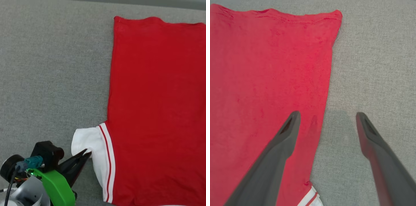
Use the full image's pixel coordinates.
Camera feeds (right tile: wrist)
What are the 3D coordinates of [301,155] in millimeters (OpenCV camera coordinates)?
(-17, 79, 213)

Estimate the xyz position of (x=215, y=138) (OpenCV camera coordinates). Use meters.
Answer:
(-0.159, 0.058, 0.237)

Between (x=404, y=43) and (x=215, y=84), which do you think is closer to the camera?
(x=404, y=43)

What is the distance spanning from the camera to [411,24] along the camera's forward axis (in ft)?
0.700

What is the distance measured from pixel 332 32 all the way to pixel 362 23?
52 mm

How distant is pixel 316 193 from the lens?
20.6 centimetres

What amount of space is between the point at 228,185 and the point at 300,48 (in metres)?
0.249

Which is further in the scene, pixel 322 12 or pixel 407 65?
pixel 322 12

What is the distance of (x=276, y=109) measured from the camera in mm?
226

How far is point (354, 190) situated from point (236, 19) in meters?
0.356

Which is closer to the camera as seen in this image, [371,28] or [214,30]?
[371,28]

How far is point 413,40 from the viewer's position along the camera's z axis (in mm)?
208

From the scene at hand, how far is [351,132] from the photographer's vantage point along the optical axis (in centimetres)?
20.6

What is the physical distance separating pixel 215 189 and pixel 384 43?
0.360m

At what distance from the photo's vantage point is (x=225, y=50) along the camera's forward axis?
0.845ft

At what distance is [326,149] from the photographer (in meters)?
0.209

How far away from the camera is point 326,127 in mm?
212

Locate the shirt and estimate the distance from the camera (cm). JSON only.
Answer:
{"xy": [240, 71], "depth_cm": 24.7}
